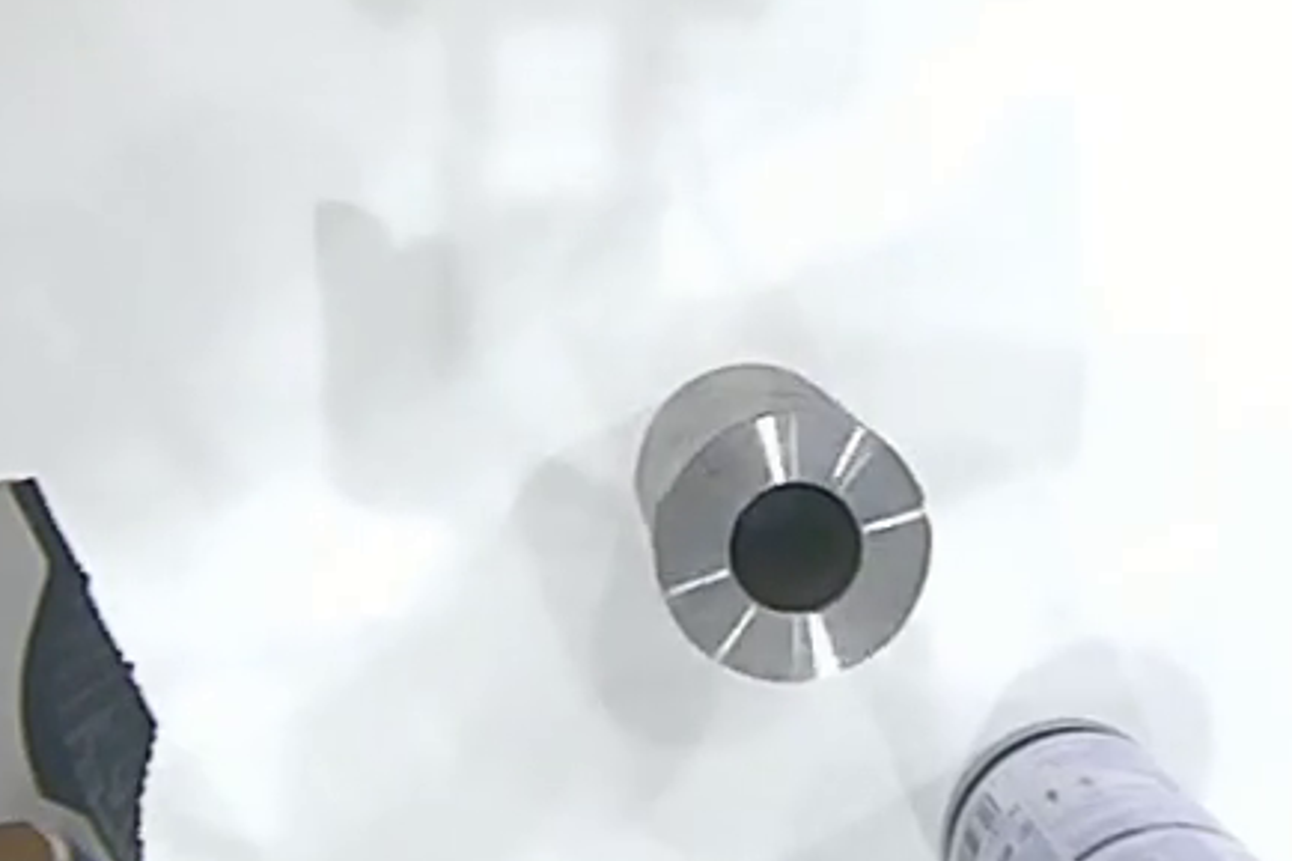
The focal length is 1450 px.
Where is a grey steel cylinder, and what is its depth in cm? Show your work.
Pixel: (784, 513)
Edge pixels: (652, 550), (918, 487)
Size in the image = sqrt((918 - 652)^2 + (550 - 487)^2) = 273 px
Real size ≈ 3.7 cm
Distance = focal length * real size / size in the image = 1450 * 3.7 / 273 = 19.7 cm
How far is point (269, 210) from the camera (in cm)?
22.8
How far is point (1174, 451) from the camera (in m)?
0.256
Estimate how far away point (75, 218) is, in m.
0.224
